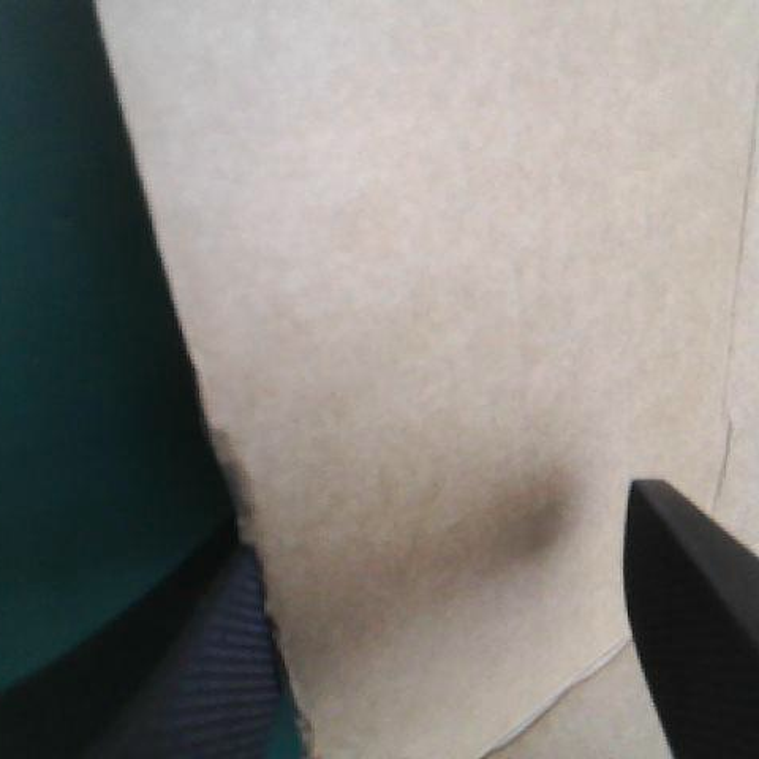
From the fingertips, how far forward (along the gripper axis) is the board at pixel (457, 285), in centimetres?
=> Ignoring sideways offset, the board at pixel (457, 285) is ahead of the fingertips along the tool axis by 0.5cm.
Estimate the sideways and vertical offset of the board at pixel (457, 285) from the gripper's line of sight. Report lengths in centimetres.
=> In the plane at right angles to the fingers, the tool must move to align with the board at pixel (457, 285) by 0.1cm to the left and 4.0cm up.
